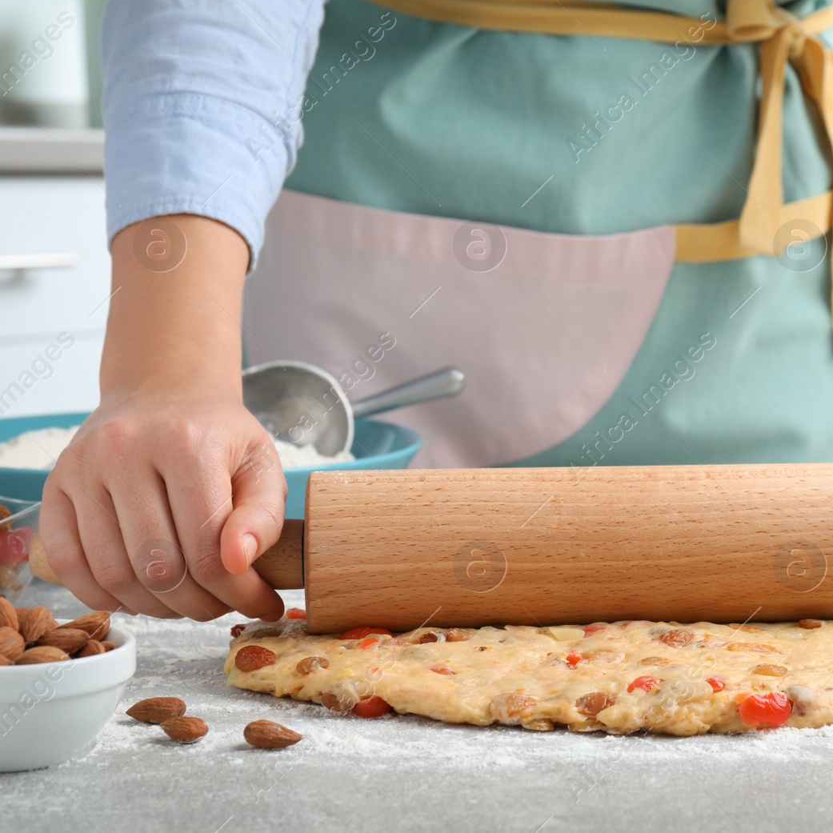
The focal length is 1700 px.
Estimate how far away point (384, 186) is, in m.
0.804
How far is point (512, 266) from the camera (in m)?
0.806
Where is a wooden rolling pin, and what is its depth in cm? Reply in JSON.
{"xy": [650, 544], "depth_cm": 62.7}
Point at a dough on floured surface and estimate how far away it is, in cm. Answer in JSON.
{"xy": [661, 653], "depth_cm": 60.7}
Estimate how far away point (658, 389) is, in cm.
83.7
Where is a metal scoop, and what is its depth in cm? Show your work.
Location: (326, 401)
Opposite edges: (246, 406), (461, 388)
Apparent span = sqrt((461 - 246)**2 + (406 - 388)**2) = 216 px
Actual span ~ 9.9 cm
Depth = focal length * actual span / apparent span = 1700 * 9.9 / 216 = 77.9 cm
